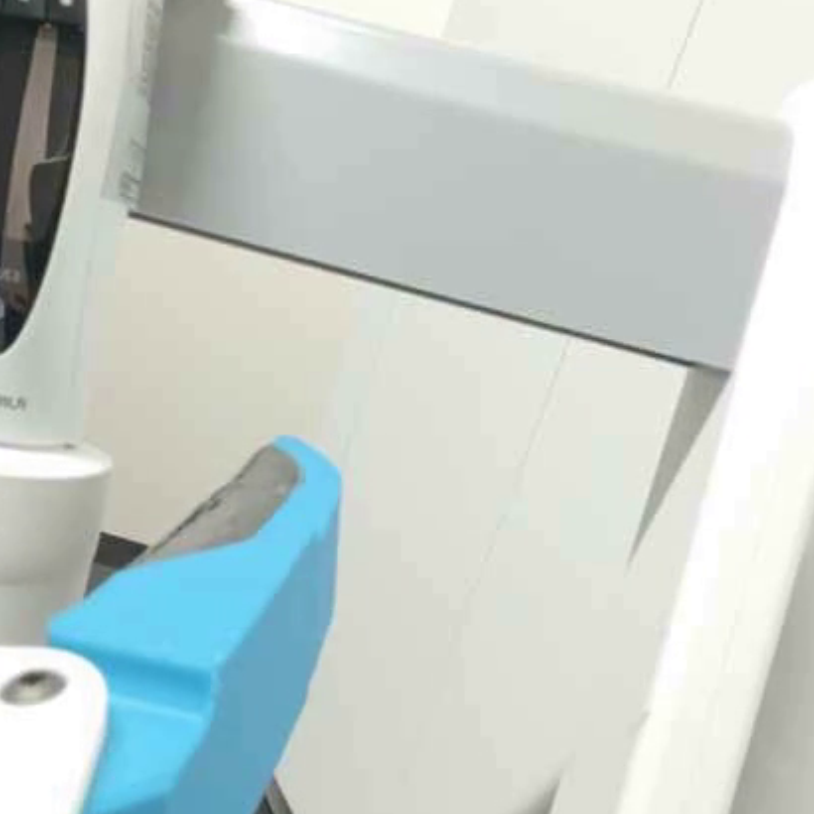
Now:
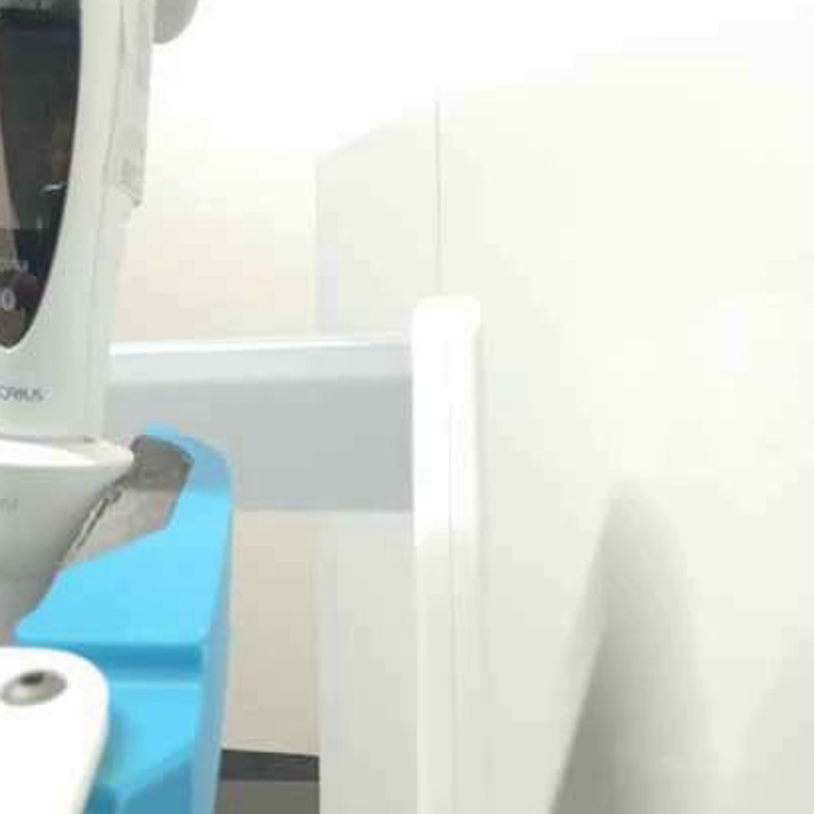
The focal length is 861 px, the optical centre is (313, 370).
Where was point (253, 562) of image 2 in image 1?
[185, 366]
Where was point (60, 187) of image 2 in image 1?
moved
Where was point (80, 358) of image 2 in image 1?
moved
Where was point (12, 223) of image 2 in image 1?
moved
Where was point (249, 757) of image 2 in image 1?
[130, 551]
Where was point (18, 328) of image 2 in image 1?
moved
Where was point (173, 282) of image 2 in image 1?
hidden
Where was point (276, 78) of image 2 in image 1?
out of view
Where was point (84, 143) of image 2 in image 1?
moved
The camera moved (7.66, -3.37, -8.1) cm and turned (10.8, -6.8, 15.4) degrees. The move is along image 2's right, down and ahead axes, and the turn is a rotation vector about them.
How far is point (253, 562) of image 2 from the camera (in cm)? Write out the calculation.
Same point in image 1: (185, 366)
Lens distortion: small
Corrected for the turn = (185, 366) rotated by (-10.8, 6.8, -15.4) degrees = (311, 549)
Parallax in x = 311 − 253 = 58 px
Pixels from centre = 311 − 313 = -2 px
Depth = (focal length × move right − pixels from centre × move ahead) / parallax = (861 × 7.66 − (-2) × (-8.1)) / 58 = (6595.26 − 16.2) / 58 = 6579.06 / 58 = 113.4 cm
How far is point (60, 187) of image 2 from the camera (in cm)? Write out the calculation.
Same point in image 1: it moved, so can't triangulate
Depth by eye ≈ 10.2 cm
